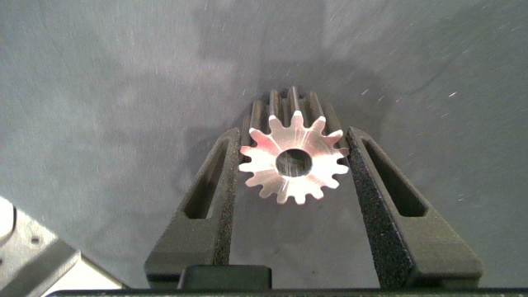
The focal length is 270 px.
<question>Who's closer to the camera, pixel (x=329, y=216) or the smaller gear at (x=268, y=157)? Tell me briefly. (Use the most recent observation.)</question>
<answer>the smaller gear at (x=268, y=157)</answer>
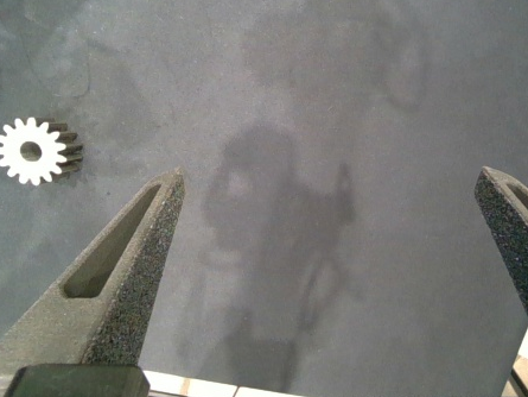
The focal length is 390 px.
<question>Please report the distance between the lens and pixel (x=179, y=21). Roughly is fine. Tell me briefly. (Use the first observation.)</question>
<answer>5 inches, roughly.</answer>
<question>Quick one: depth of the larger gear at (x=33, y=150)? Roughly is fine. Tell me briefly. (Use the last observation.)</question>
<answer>Somewhere near 12 inches.</answer>
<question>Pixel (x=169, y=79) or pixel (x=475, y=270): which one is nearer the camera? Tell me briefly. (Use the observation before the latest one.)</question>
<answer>It's pixel (x=475, y=270).</answer>
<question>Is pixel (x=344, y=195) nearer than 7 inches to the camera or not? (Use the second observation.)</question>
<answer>no</answer>
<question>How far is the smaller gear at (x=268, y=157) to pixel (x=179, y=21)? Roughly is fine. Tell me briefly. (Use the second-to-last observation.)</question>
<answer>roughly 3 inches</answer>
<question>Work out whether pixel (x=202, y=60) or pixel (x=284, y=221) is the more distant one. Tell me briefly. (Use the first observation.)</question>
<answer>Pixel (x=284, y=221) lies farther out.</answer>
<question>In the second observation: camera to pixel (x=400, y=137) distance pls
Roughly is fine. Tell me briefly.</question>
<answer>Estimated at 13 inches.</answer>
